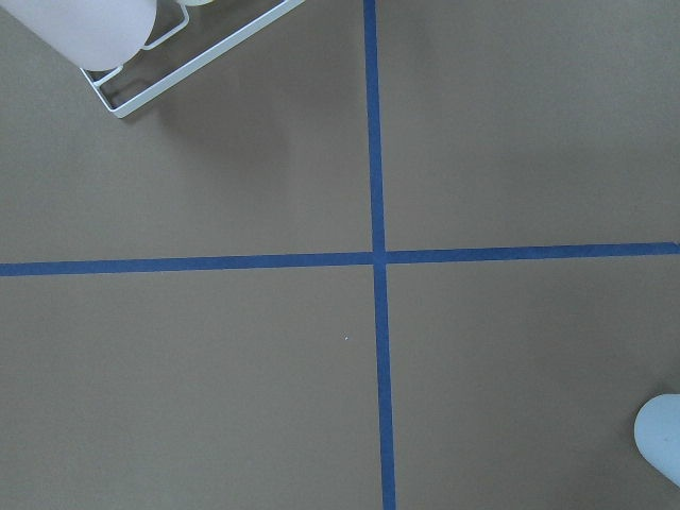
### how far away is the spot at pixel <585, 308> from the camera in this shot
The spot at pixel <585, 308> is at a depth of 38.6 centimeters.

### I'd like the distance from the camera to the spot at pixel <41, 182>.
From the viewpoint of this photo, the spot at pixel <41, 182> is 39.9 centimeters away.

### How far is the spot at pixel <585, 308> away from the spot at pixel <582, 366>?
Straight-line distance, the spot at pixel <585, 308> to the spot at pixel <582, 366>: 4.4 centimeters.

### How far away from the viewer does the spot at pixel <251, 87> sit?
The distance between the camera and the spot at pixel <251, 87> comes out to 40.2 centimeters.

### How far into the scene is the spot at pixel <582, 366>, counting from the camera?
The distance between the camera and the spot at pixel <582, 366> comes out to 38.3 centimeters.

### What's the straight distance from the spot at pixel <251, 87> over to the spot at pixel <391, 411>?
A string stretched from the spot at pixel <251, 87> to the spot at pixel <391, 411> would measure 28.1 centimeters.

